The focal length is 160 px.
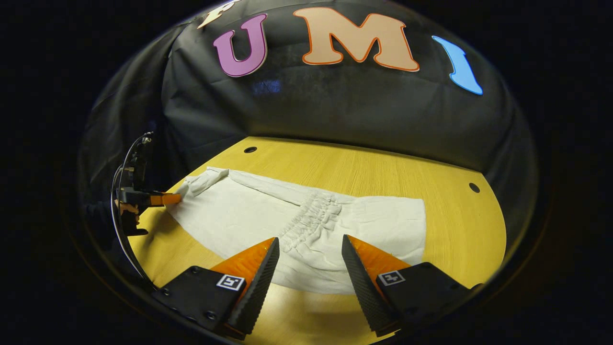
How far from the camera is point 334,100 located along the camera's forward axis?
0.435 metres

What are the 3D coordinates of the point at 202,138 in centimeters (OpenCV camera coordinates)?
(-49.6, -20.5, 59.1)

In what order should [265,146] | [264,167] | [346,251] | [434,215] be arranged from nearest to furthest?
[346,251] → [434,215] → [264,167] → [265,146]

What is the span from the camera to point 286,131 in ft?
1.920

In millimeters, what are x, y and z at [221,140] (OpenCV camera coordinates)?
(-398, -191, 626)

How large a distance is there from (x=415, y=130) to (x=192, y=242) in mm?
751

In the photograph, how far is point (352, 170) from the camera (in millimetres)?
457

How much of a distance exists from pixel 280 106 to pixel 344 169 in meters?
0.337

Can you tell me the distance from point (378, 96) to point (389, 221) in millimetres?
414

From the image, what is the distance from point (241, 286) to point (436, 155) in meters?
0.699

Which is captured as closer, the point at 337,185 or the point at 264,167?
the point at 337,185

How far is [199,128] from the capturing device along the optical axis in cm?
55.3

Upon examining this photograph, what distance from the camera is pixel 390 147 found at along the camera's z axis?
50.9cm

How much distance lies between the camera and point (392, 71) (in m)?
0.307

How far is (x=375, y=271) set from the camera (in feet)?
0.257

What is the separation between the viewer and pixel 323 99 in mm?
438

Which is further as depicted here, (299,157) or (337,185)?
(299,157)

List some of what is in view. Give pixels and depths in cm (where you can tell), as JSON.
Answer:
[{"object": "wooden table", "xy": [383, 167], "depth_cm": 45.7}, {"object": "white trousers", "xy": [249, 215]}, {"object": "gathered waist", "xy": [311, 215]}]
